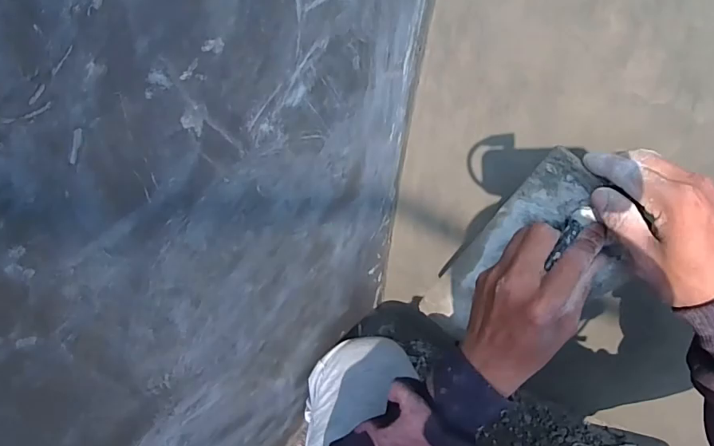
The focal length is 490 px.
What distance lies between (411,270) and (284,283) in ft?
1.186

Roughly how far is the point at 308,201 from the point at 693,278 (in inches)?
11.69

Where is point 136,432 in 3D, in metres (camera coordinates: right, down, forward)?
(-0.184, 0.165, 0.340)

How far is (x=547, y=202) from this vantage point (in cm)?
33.5

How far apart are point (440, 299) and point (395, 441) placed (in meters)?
0.212

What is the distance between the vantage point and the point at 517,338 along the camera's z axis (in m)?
0.301

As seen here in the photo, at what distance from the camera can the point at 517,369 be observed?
31.3 cm

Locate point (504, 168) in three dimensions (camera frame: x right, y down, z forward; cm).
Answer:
(15.1, -5.6, 48.8)

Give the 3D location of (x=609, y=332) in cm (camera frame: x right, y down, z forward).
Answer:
(32.8, 15.4, 58.4)

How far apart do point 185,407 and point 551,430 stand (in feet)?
2.294

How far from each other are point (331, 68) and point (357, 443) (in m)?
0.270

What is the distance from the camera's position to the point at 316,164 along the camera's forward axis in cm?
39.4

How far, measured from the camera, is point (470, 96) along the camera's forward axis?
451 millimetres

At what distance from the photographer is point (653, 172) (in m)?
0.247

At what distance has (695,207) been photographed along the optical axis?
0.220 metres

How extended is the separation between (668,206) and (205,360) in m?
0.363

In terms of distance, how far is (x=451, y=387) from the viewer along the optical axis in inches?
12.97

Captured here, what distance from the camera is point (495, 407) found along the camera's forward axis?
0.322 m
